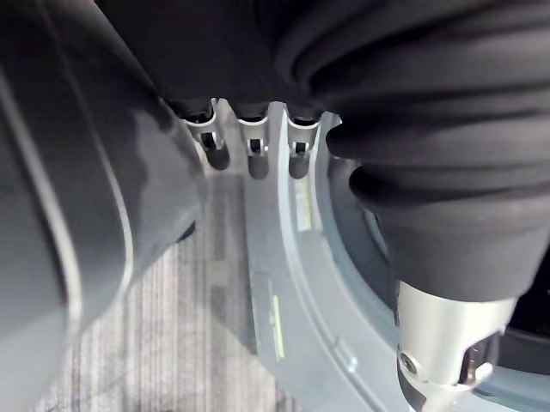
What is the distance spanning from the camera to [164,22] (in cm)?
6.3

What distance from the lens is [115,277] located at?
3.78 inches

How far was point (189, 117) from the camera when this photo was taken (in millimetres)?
125

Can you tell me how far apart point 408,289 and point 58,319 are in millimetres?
103

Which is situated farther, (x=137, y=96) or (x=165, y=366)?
(x=165, y=366)

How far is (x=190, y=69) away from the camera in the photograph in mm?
78

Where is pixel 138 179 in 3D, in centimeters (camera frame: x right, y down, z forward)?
(-5.7, -1.4, 10.3)

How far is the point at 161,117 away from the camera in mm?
119

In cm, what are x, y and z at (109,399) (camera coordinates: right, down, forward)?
(-35.6, 38.0, 53.5)

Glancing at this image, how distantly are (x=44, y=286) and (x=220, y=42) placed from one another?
0.260 ft

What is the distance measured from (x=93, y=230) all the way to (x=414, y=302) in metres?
0.10

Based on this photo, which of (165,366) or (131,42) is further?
(165,366)

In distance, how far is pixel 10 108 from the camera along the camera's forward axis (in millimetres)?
62

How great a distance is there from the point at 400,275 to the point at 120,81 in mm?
120

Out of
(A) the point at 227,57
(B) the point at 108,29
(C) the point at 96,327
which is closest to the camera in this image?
(A) the point at 227,57

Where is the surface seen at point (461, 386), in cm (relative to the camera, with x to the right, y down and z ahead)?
(6.3, 6.0, 9.1)

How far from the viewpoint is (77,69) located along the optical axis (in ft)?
0.27

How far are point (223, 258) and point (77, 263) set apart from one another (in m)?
0.56

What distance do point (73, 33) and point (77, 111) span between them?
0.97 inches

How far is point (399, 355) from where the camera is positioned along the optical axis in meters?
0.11

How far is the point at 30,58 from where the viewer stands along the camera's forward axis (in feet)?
0.22

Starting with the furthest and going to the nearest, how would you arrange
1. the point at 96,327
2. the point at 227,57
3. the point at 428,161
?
the point at 96,327 → the point at 227,57 → the point at 428,161

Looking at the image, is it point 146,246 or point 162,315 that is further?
point 162,315
